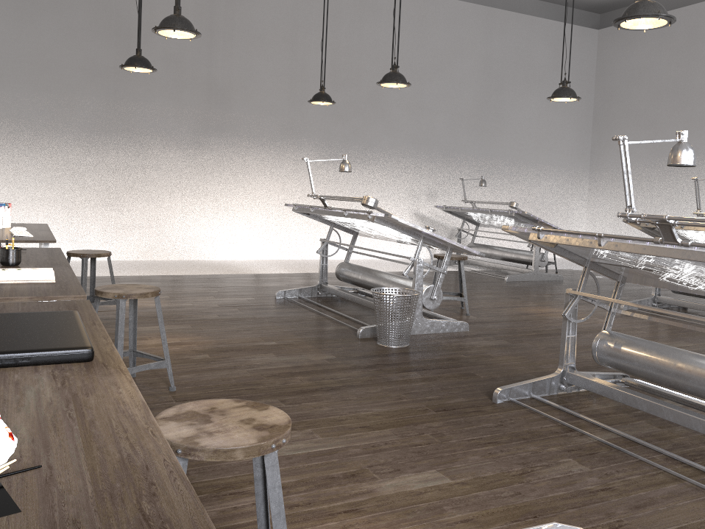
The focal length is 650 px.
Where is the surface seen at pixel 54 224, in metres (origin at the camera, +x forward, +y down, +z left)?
(8.34, -0.52, 3.83)

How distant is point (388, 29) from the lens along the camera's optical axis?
10158 millimetres

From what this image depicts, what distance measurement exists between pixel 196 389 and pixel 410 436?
1.17m

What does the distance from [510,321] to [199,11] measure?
6.14 metres

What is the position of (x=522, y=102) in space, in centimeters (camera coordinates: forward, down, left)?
(1154, -290, -305)

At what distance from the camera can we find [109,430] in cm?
103

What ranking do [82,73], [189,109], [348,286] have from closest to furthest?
1. [348,286]
2. [82,73]
3. [189,109]

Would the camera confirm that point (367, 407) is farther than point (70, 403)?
Yes

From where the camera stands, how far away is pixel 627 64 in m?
11.6

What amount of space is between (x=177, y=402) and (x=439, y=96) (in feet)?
28.3

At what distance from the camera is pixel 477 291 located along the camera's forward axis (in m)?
7.38

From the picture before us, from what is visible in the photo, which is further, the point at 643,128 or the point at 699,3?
the point at 643,128

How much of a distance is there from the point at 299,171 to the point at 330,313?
4557 millimetres

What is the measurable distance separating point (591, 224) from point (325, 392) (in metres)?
10.3

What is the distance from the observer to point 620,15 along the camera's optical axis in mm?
12458

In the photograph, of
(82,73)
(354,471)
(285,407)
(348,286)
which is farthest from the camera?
(82,73)

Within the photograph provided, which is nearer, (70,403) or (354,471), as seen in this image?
(70,403)

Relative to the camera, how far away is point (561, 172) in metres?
12.1

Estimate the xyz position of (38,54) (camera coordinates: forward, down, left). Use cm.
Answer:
(799, -263, 393)

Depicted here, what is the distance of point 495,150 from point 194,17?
5.55m

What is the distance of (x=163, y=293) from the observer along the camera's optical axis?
628 centimetres

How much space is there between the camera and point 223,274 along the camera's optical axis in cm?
789

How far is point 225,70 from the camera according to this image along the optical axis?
9.07 m
